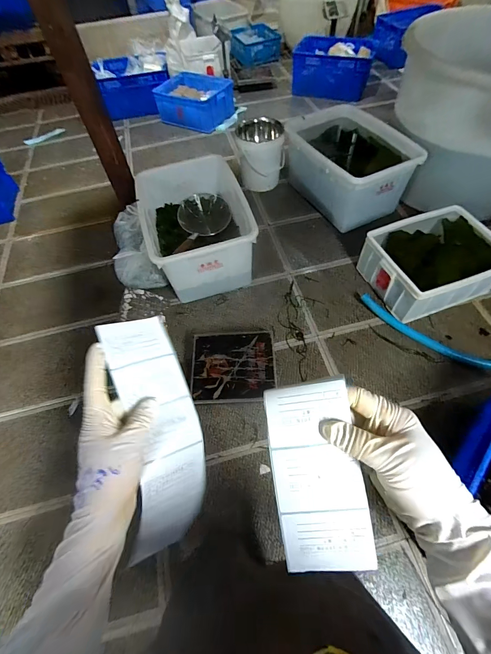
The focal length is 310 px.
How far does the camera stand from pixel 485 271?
4.453 ft

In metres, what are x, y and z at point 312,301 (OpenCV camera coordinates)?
(0.338, -0.131, 1.554)

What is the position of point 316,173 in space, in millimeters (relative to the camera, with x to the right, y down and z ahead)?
(379, -824, 1640)

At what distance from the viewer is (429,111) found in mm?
1755

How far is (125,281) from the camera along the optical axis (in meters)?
1.597

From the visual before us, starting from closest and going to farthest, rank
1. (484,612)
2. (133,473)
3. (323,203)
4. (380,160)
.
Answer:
(484,612)
(133,473)
(323,203)
(380,160)

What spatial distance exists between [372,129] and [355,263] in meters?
0.779

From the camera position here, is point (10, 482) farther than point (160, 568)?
Yes

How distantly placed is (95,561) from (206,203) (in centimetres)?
172.5

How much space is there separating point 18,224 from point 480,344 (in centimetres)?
274.7

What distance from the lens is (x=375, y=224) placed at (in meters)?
1.771

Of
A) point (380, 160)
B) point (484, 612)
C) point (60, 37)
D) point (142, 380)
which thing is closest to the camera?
point (484, 612)

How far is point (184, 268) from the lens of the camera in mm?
1381

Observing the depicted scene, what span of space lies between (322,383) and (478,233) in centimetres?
165.6

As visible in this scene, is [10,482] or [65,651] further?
[10,482]

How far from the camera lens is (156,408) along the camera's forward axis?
1.059ft

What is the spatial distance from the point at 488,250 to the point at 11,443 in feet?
7.633

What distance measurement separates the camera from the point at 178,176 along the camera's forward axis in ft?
5.596

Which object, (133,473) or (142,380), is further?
(142,380)

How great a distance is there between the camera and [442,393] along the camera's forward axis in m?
1.261

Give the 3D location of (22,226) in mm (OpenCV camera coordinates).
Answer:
(-1454, -654, 1997)

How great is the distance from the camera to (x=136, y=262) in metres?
1.572

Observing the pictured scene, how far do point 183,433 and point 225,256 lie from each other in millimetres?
1124
